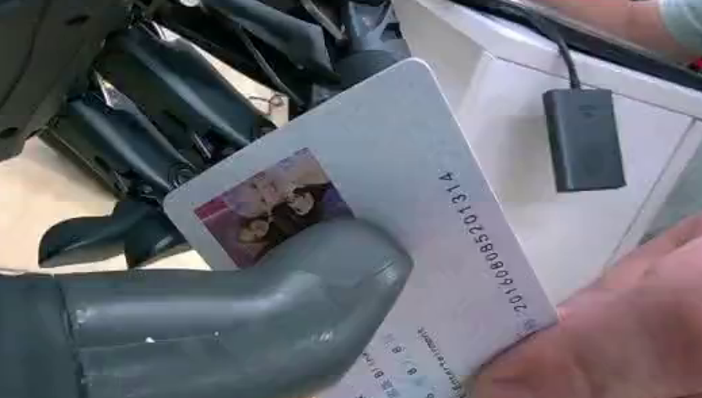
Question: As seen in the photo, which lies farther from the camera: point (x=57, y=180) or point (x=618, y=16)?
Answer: Point (x=618, y=16)

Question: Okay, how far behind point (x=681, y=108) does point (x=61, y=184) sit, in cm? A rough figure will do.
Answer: About 9 cm

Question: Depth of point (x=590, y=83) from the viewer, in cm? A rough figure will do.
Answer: About 41 cm

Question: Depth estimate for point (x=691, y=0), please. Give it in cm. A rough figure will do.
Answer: About 67 cm

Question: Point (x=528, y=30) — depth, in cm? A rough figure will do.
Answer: About 43 cm

